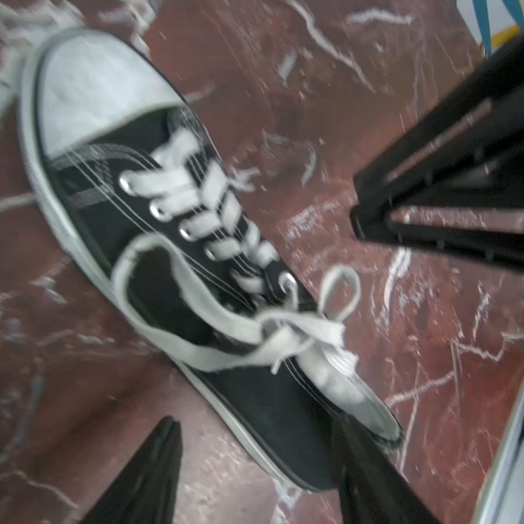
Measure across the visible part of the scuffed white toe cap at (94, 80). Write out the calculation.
Physical span: about 4.7 cm
Edges: (74, 31), (114, 128)
Span in the image = sqrt((114 - 74)^2 + (128 - 31)^2) = 105 px
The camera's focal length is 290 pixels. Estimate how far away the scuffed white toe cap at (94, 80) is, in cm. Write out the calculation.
Distance from the camera = focal length * physical span / span in the image = 290 * 4.7 / 105 = 13.0 cm
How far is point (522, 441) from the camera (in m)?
0.274
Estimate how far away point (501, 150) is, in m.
0.088
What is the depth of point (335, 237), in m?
0.231
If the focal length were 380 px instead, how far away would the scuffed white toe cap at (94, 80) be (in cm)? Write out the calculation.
Distance from the camera = focal length * physical span / span in the image = 380 * 4.7 / 105 = 17.0 cm
